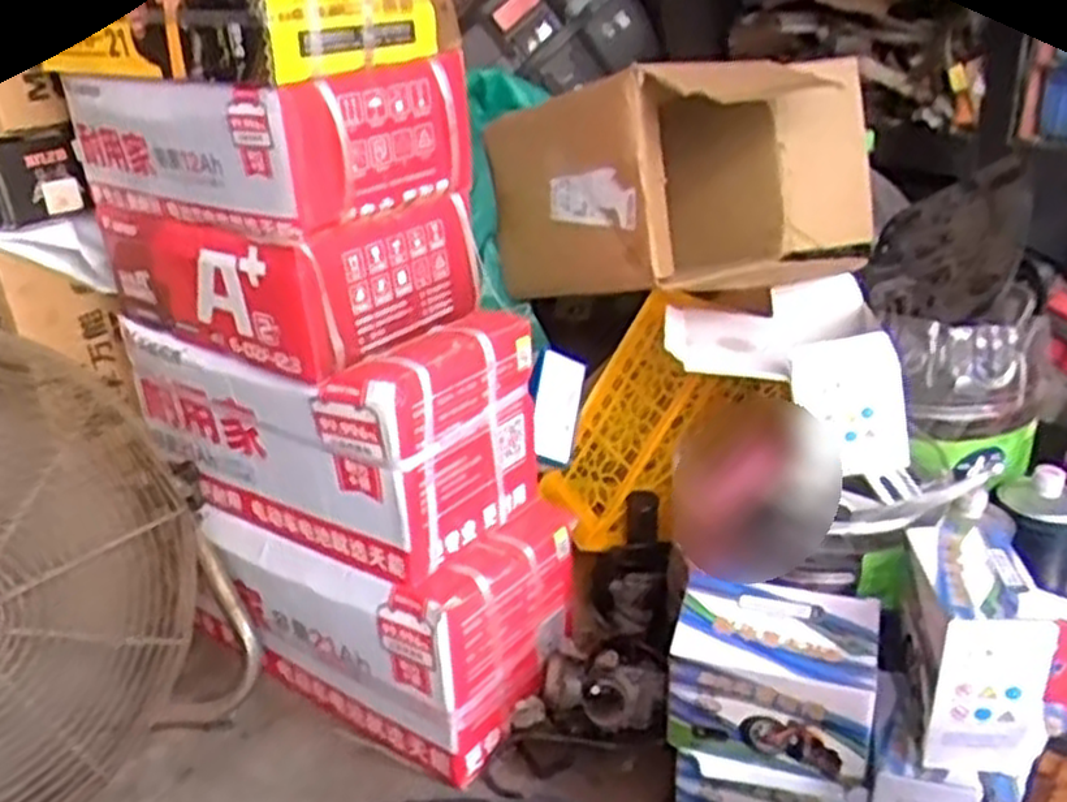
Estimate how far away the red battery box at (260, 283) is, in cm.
93.5
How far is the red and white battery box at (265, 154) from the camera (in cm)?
88.0
